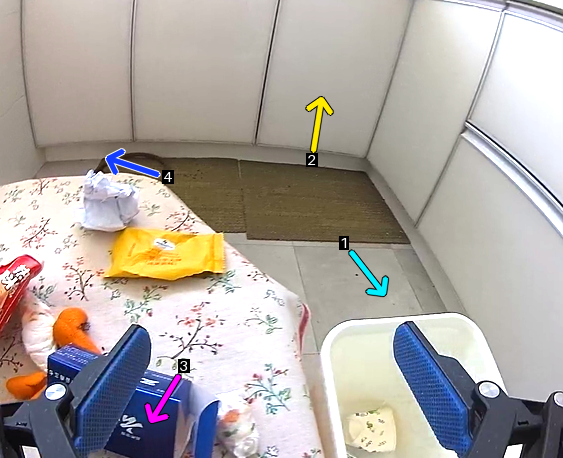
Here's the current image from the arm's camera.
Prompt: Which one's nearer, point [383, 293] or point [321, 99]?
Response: point [383, 293]

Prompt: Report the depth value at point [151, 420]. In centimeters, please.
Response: 14.8

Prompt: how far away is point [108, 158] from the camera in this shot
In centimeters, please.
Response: 90.5

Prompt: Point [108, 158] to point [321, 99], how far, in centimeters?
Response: 74.0

